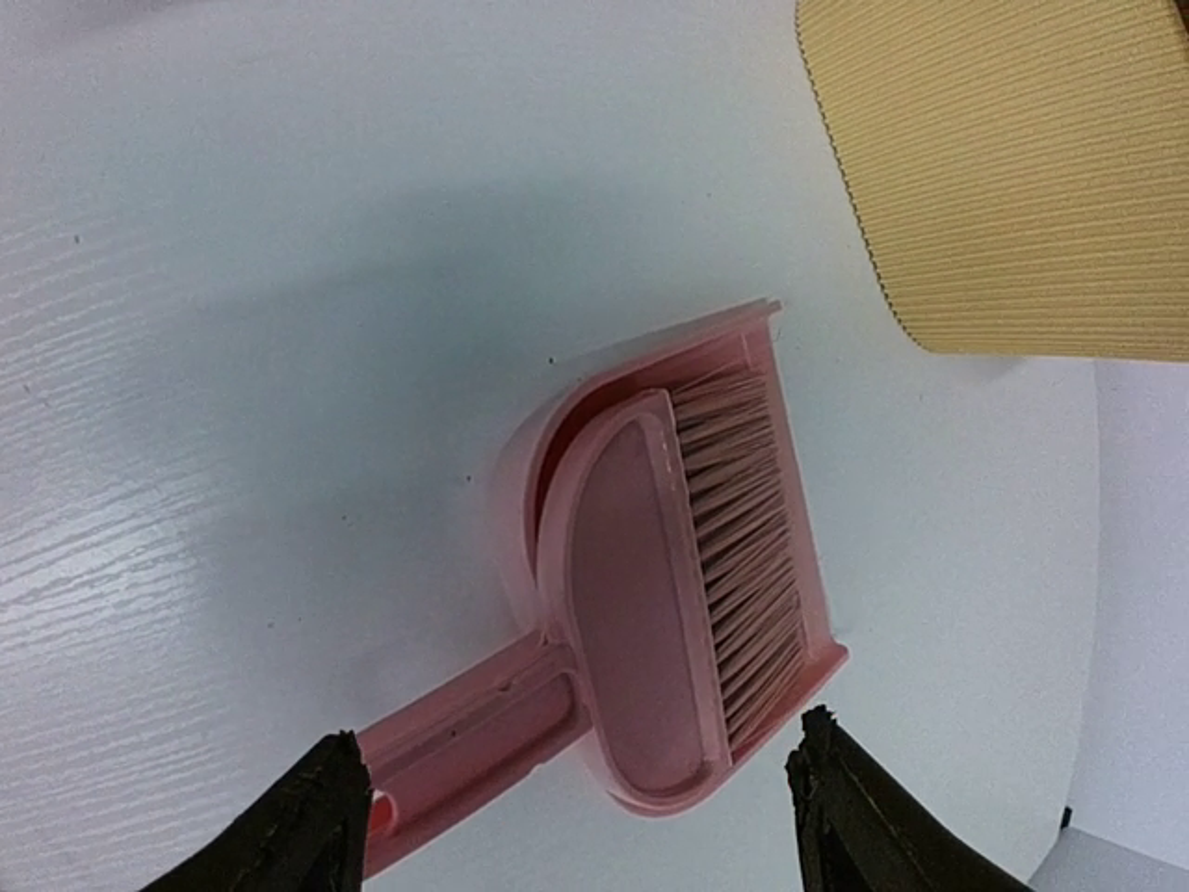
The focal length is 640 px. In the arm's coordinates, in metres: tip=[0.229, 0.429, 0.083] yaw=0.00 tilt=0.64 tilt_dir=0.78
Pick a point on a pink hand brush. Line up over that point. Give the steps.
Pink hand brush: pixel (632, 595)
Spot straight below the gripper: (488, 688)
Offset right in the picture ~ 0.045 m
Offset up in the picture ~ 0.012 m
Picture right, in the arm's axes = (cos(yaw), sin(yaw)) = (cos(0.00), sin(0.00)) = (1.000, 0.000)
Picture up, in the arm's axes = (-sin(yaw), cos(yaw)) = (0.000, 1.000)
Move = offset right * picture right + offset up * picture up = 0.045 * (1.000, 0.000) + 0.012 * (0.000, 1.000) = (0.045, 0.012) m
Goal = tip + move = (0.229, 0.429) + (0.045, 0.012) = (0.274, 0.441) m
Distance to move = sqrt(0.045**2 + 0.012**2) = 0.047 m
Lined up before the move (within 0.02 m)? 0.047 >= 0.02, so no
